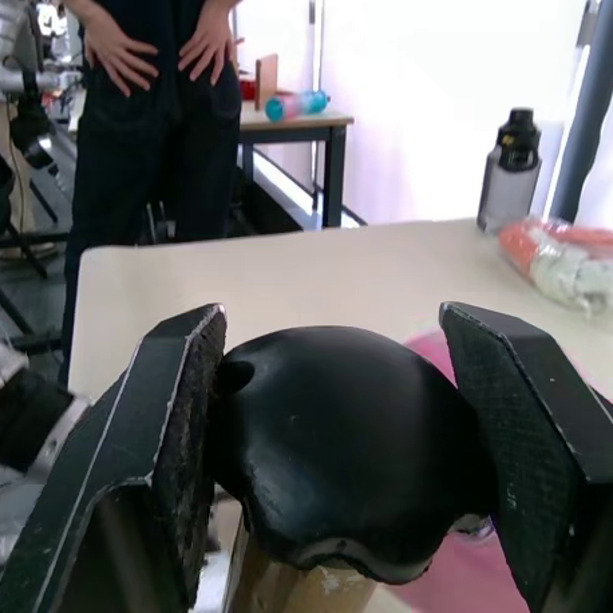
Let's figure out how wide the black handle is.
Options: 22 mm | 41 mm
-> 41 mm
Along the viewing direction, how far away is the black handle?
Options: 268 mm | 35 mm | 136 mm | 69 mm
-> 69 mm
